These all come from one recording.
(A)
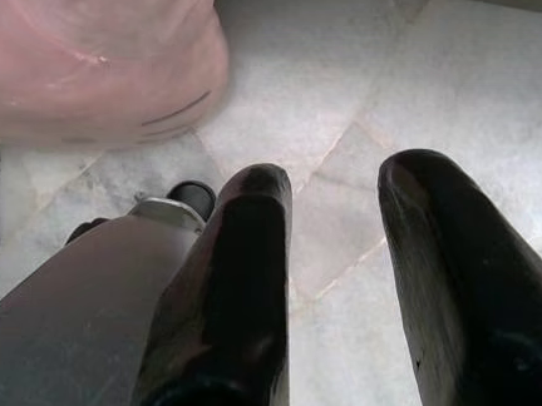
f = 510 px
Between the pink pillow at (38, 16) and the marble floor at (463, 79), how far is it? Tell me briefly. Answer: Around 0.478 m.
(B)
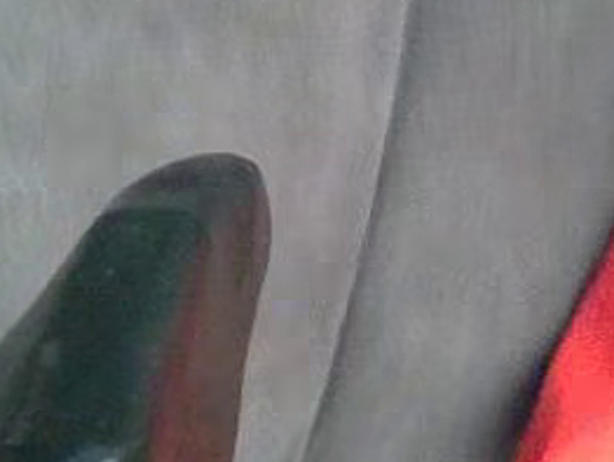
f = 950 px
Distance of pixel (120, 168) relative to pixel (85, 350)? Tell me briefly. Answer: Somewhere around 0.189 m.
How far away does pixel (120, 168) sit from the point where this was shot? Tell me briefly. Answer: 0.249 m from the camera.
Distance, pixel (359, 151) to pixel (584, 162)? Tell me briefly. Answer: I get 0.079 m.
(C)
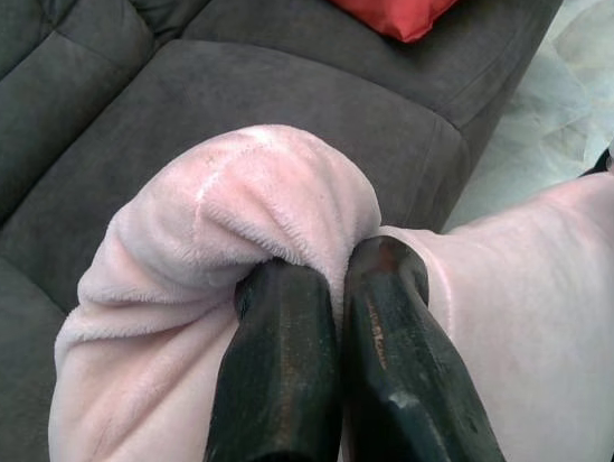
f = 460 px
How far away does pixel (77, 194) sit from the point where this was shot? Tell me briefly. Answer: Pixel (77, 194) sits about 0.600 m away.
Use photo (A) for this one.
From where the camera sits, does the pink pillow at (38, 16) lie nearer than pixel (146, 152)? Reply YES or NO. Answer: YES
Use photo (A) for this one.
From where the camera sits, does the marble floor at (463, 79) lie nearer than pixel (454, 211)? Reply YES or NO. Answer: NO
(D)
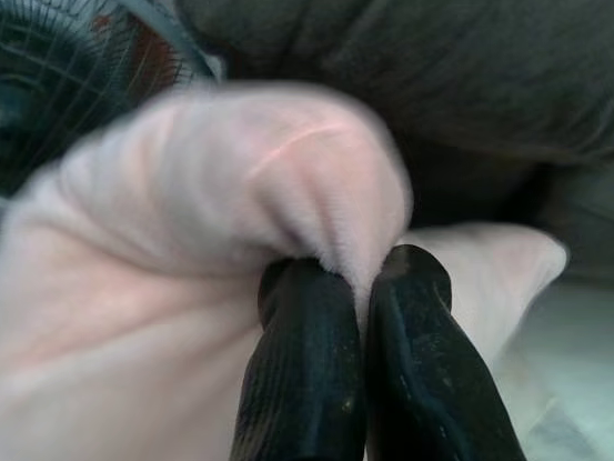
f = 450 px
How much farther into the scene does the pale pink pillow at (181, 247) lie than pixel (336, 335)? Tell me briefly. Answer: The pale pink pillow at (181, 247) is farther by 0.043 m.
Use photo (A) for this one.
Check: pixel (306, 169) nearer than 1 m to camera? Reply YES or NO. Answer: YES
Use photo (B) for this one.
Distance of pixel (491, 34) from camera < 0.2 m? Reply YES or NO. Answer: NO
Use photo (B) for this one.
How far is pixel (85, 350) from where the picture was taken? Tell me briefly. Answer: Depth: 0.064 m.
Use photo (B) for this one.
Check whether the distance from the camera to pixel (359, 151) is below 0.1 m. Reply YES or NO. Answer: NO
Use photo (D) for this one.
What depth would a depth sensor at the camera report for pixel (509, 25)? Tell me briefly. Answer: It's about 0.186 m away.
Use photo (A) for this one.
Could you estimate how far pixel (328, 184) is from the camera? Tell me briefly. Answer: The camera is 0.617 m from pixel (328, 184).
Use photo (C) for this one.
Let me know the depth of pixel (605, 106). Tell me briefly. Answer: About 1.045 m.
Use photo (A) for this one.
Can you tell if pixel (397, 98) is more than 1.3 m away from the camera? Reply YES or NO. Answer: NO
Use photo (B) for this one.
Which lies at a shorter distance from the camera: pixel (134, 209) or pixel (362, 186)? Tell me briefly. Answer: Going with pixel (134, 209).
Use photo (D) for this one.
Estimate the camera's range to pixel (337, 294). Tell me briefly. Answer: Estimated at 0.069 m.
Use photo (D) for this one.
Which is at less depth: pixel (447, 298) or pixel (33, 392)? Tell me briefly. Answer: Closer: pixel (447, 298)
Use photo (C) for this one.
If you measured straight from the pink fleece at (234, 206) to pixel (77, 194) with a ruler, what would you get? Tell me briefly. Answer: My estimate is 0.598 m.
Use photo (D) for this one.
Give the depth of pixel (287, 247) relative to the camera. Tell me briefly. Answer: The camera is 0.078 m from pixel (287, 247).
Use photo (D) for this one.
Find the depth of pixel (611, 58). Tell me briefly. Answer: Somewhere near 0.195 m.
